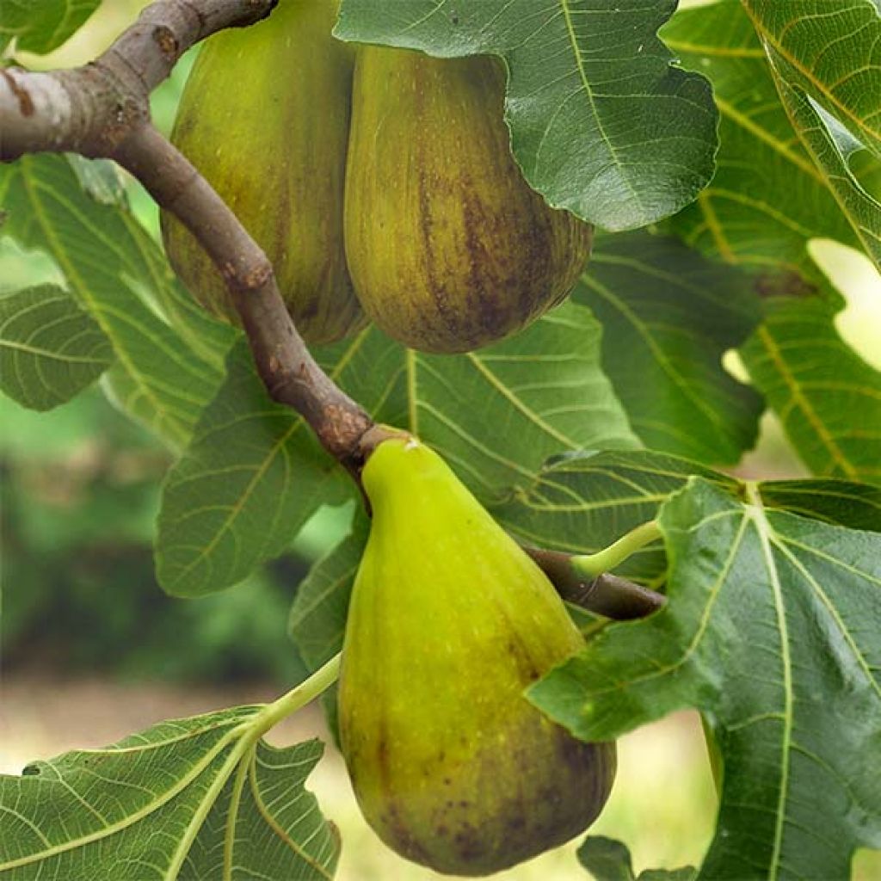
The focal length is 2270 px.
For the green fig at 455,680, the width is 43 mm.
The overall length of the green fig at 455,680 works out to 75 mm.
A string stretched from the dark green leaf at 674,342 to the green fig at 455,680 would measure 184 mm.
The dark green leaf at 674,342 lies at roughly 545 mm from the camera.
